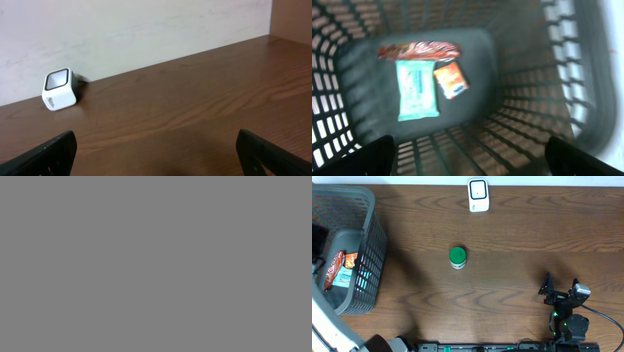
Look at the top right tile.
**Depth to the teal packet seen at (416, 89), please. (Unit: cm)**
34.4

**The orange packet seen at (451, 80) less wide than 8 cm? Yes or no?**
yes

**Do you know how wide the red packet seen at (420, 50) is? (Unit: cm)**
3.9

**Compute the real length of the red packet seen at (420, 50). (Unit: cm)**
17.0

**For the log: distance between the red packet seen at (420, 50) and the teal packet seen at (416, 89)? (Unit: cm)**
8.4

